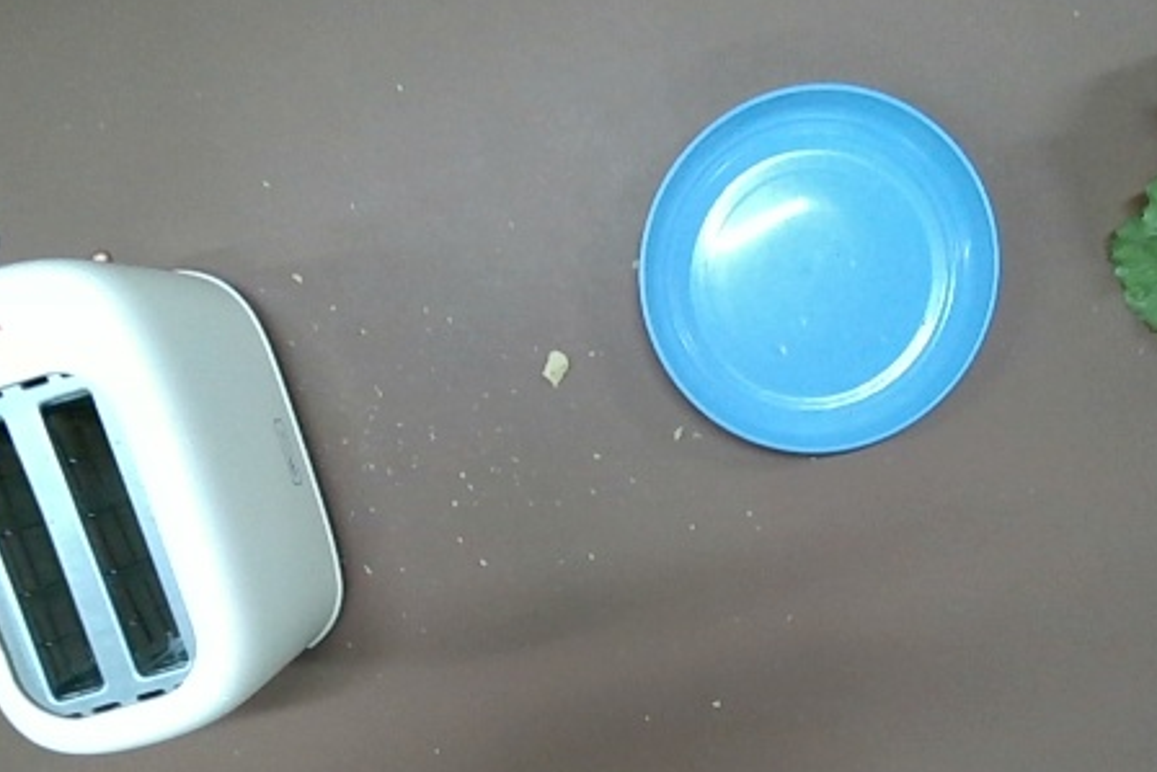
Left/right direction to push the toaster to the plate at column 817, row 267: right.
Along the image's vertical axis, the plate at column 817, row 267 is displaced from the toaster in this direction: up.
